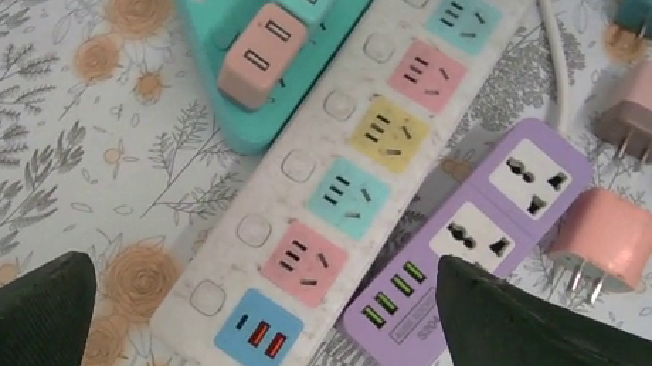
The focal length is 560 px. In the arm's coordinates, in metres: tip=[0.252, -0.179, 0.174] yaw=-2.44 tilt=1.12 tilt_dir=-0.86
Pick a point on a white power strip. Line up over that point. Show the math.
White power strip: pixel (250, 314)
Going straight down, the gripper lands at: (268, 300)
Error right in the picture: about -0.009 m
Error up in the picture: about -0.006 m
Picture right, in the arm's axes = (cos(yaw), sin(yaw)) = (cos(-2.44), sin(-2.44)) = (-0.764, -0.645)
Picture up, in the arm's axes = (-sin(yaw), cos(yaw)) = (0.645, -0.764)
Move = error right * picture right + error up * picture up = -0.009 * (-0.764, -0.645) + (-0.006) * (0.645, -0.764) = (0.003, 0.010) m
Target = tip + move = (0.252, -0.179) + (0.003, 0.010) = (0.255, -0.169) m
Distance to move = sqrt(0.003^2 + 0.010^2) = 0.010 m
Lined up to begin with (within 0.02 m)? 0.010 < 0.02, so yes
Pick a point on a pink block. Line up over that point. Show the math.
Pink block: pixel (258, 58)
Going straight down, the gripper lands at: (268, 300)
Error right in the picture: about -0.004 m
Error up in the picture: about 0.108 m
Picture right, in the arm's axes = (cos(yaw), sin(yaw)) = (cos(-2.44), sin(-2.44)) = (-0.764, -0.645)
Picture up, in the arm's axes = (-sin(yaw), cos(yaw)) = (0.645, -0.764)
Move = error right * picture right + error up * picture up = -0.004 * (-0.764, -0.645) + 0.108 * (0.645, -0.764) = (0.073, -0.080) m
Target = tip + move = (0.252, -0.179) + (0.073, -0.080) = (0.325, -0.259) m
Distance to move = sqrt(0.073^2 + (-0.080)^2) = 0.108 m
Lined up to begin with (within 0.02 m)? 0.108 >= 0.02, so no
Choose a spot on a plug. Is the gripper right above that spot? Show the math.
Plug: pixel (649, 117)
Going straight down, the gripper lands at: (268, 300)
Error right in the picture: about 0.214 m
Error up in the picture: about 0.102 m
Picture right, in the arm's axes = (cos(yaw), sin(yaw)) = (cos(-2.44), sin(-2.44)) = (-0.764, -0.645)
Picture up, in the arm's axes = (-sin(yaw), cos(yaw)) = (0.645, -0.764)
Move = error right * picture right + error up * picture up = 0.214 * (-0.764, -0.645) + 0.102 * (0.645, -0.764) = (-0.098, -0.216) m
Target = tip + move = (0.252, -0.179) + (-0.098, -0.216) = (0.154, -0.395) m
Distance to move = sqrt((-0.098)^2 + (-0.216)^2) = 0.237 m
Lined up (within 0.02 m)? 0.237 >= 0.02, so no
